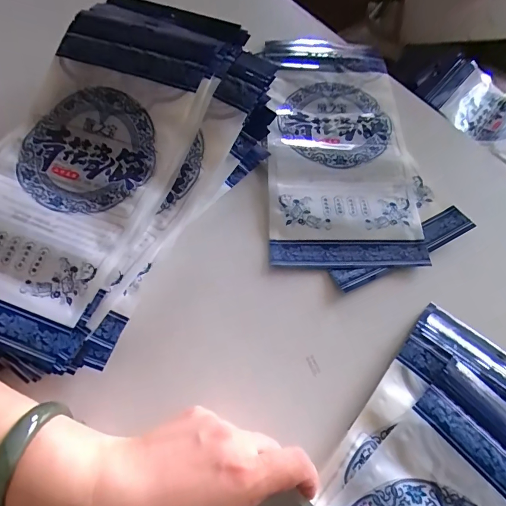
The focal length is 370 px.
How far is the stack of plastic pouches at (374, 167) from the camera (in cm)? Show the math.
Endpoints: (347, 46), (347, 292)
True span ≈ 27.0 cm
Apparent span = 292 − 46 = 246 px
Distance from the camera = focal length × true span ÷ apparent span = 370 × 27.0 ÷ 246 = 40.6 cm
